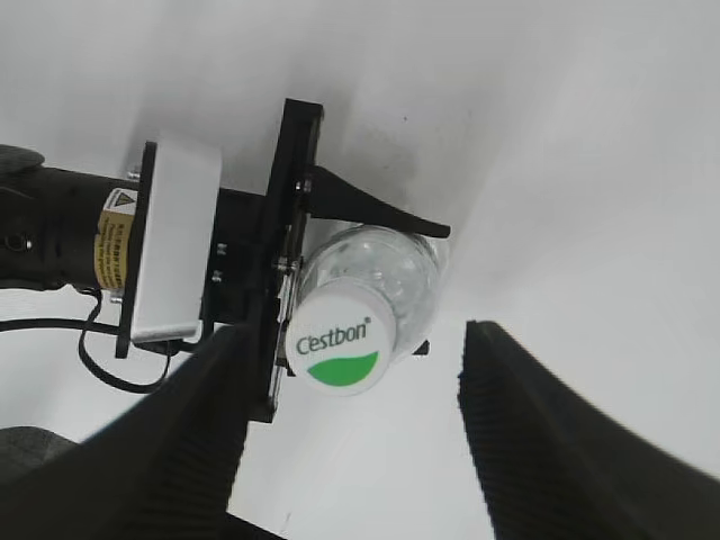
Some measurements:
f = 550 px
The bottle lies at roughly 0.164 m from the camera.
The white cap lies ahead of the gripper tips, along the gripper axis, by 0.038 m.
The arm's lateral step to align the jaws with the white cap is 0.004 m to the left.
